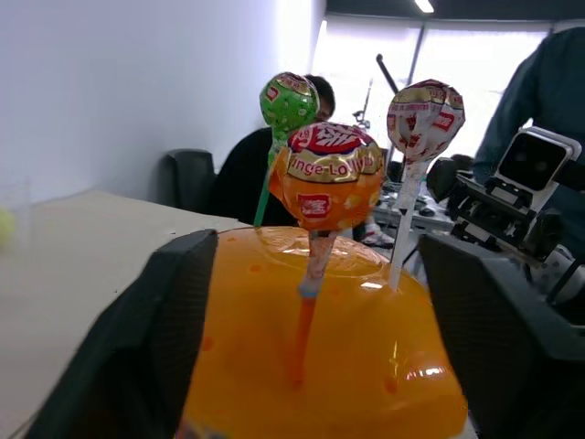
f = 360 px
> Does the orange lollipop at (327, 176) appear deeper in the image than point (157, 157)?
No
